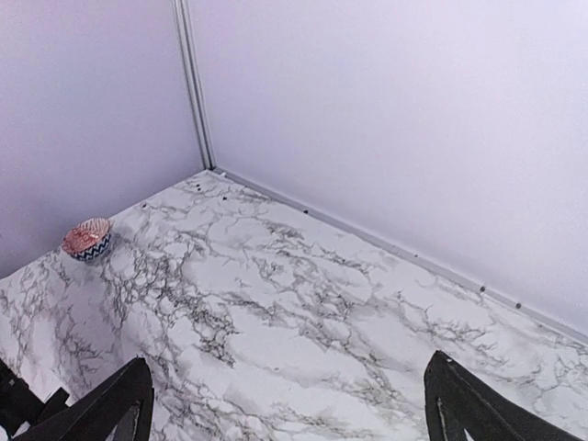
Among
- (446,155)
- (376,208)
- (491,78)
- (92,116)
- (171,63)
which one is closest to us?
(491,78)

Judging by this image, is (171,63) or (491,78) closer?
(491,78)

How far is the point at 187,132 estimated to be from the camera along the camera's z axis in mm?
866

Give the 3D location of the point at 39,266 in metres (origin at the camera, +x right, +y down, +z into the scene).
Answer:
(-0.571, 0.111, 0.573)

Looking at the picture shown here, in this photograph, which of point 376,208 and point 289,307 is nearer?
point 289,307

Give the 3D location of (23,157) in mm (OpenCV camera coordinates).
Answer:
(-612, -142, 549)

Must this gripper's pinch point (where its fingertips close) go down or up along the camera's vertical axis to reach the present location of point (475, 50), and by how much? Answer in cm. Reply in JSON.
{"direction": "up", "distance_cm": 26.8}

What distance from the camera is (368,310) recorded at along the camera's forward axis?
1.420 feet

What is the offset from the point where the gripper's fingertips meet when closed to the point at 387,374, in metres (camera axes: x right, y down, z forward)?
(0.123, 0.140, 0.251)

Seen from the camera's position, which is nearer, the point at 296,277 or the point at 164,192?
the point at 296,277

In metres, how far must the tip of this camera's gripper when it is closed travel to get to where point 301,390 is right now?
0.291

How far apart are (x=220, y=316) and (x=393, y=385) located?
10.28 inches

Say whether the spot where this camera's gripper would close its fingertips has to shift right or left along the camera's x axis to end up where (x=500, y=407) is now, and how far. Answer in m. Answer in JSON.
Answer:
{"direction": "right", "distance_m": 0.052}

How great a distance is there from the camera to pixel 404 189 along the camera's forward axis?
50.0 cm

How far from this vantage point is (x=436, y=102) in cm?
39.3

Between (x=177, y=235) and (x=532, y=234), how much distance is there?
2.088 ft

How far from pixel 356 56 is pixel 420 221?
11.50 inches

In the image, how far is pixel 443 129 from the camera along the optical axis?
0.405 metres

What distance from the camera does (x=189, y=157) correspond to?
2.943 ft

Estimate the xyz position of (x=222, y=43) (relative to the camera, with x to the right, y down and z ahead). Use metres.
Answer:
(-0.150, -0.411, 0.657)

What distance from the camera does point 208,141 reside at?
894mm

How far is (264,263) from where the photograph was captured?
538 mm

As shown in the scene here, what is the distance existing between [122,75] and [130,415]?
31.76 inches

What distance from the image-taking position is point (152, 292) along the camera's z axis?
1.627 ft

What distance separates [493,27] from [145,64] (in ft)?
2.509

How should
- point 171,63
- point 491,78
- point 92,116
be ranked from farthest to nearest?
1. point 171,63
2. point 92,116
3. point 491,78

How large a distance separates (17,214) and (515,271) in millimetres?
1024
